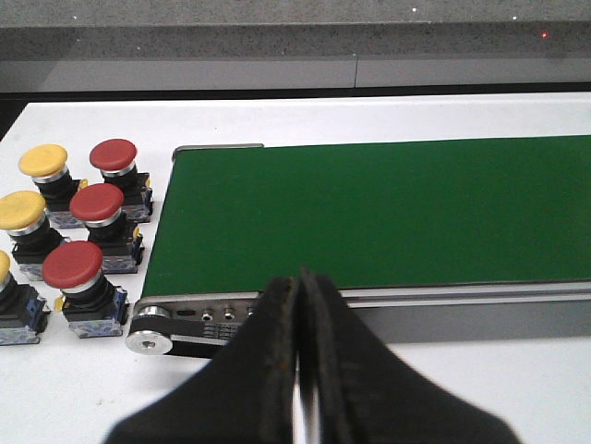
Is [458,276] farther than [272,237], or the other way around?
[272,237]

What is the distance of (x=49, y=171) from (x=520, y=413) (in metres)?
0.40

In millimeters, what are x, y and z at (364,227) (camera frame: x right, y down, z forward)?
(49, 19, 329)

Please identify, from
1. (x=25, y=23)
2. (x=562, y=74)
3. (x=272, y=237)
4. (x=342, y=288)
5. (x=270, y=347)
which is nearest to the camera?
(x=270, y=347)

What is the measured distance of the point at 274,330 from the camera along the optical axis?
0.09 metres

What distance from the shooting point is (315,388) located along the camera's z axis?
3.73 inches

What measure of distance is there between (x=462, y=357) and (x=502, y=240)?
9.0cm

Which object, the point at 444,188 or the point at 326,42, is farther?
the point at 326,42

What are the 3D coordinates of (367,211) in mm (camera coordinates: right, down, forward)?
(53, 7, 340)

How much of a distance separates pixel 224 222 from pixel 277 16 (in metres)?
0.30

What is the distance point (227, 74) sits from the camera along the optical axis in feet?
1.85

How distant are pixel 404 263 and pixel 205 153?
0.19 m

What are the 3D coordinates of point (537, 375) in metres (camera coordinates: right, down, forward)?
(0.170, 0.122, 0.322)

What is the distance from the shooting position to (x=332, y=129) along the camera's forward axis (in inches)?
21.00

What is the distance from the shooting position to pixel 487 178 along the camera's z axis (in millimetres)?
364

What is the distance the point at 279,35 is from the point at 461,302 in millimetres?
361

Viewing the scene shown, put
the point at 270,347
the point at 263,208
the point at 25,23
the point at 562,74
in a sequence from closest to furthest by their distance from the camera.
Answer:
the point at 270,347
the point at 263,208
the point at 25,23
the point at 562,74

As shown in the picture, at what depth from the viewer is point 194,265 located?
1.007 ft

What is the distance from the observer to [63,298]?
0.33 meters

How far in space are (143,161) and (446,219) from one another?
32.6 cm

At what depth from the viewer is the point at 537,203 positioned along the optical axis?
0.34 meters

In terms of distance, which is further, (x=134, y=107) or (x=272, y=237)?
(x=134, y=107)

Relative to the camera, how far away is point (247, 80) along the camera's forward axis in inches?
22.46
